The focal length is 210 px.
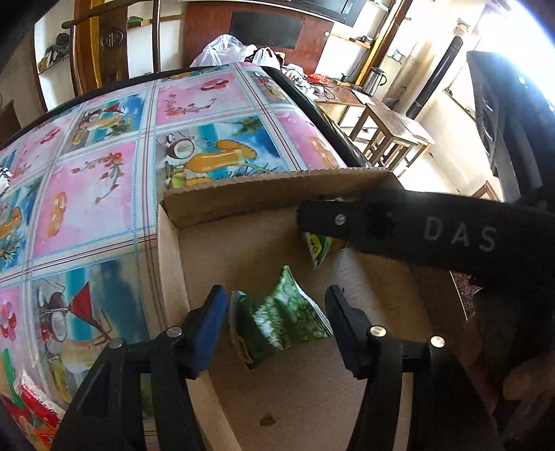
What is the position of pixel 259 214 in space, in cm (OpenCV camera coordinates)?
(-1.4, -1.6, 17.3)

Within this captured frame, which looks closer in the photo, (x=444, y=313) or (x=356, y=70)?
(x=444, y=313)

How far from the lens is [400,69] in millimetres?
1498

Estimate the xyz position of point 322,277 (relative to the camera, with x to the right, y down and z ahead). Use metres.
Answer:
(0.034, 0.033, 0.156)

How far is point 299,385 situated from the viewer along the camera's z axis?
0.382 feet

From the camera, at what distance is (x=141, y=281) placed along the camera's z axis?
0.131 meters

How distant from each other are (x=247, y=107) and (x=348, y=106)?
152.7 cm

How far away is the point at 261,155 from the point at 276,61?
1085mm

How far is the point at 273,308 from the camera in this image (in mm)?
108

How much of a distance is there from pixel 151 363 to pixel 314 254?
0.383ft

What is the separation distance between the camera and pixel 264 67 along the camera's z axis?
348 mm

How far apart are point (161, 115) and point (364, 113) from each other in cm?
138.1

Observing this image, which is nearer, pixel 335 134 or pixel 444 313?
pixel 444 313

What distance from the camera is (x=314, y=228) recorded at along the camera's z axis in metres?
0.119

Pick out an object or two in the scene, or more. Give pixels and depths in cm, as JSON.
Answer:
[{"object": "colourful pictured cloth", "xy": [103, 166], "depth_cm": 16.6}, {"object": "green snack packet", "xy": [281, 322], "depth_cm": 10.8}, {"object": "shallow cardboard box", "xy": [271, 197], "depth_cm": 16.3}]

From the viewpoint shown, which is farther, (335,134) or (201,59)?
(201,59)

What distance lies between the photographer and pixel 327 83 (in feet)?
4.693

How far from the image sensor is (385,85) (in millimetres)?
1600
